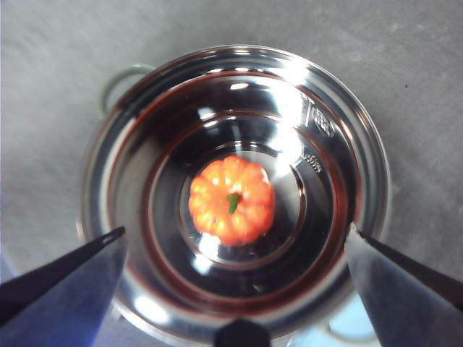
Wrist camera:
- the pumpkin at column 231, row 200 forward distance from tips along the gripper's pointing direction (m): 0.126
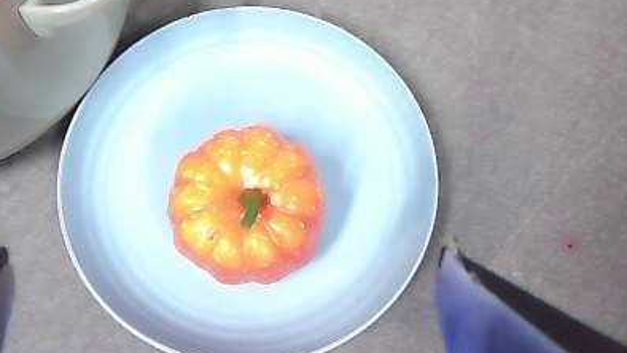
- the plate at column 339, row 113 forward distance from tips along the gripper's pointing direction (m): 0.267
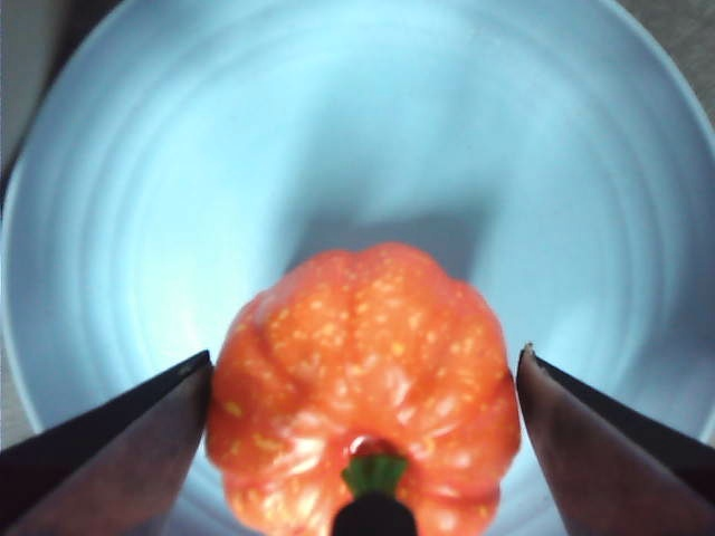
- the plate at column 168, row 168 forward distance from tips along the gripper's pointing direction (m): 0.039
